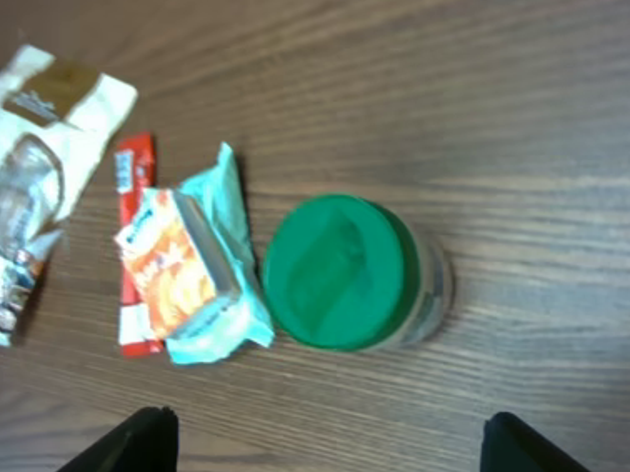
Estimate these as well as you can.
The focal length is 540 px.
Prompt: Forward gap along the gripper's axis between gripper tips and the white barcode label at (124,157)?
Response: 31.3 centimetres.

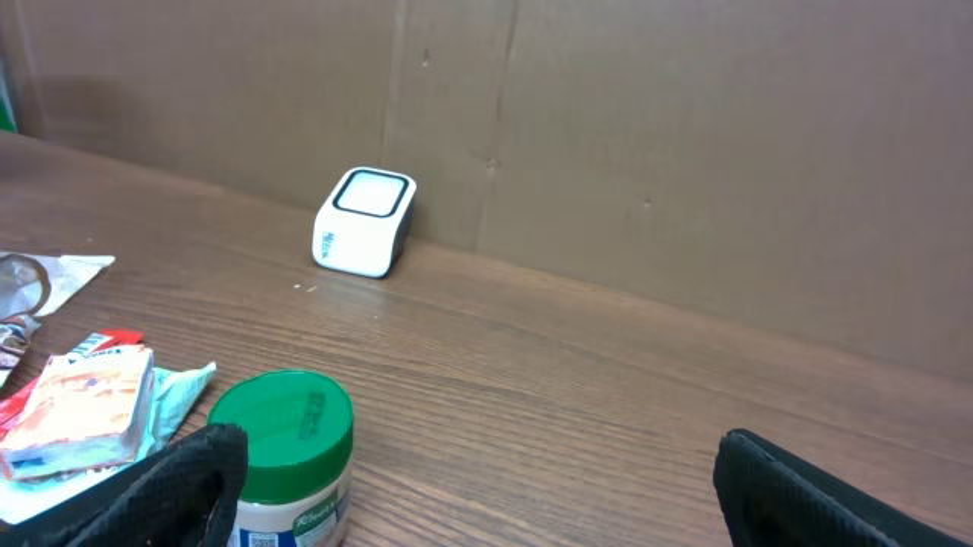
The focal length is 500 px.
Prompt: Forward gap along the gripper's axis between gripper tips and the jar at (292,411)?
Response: 11.5 centimetres.

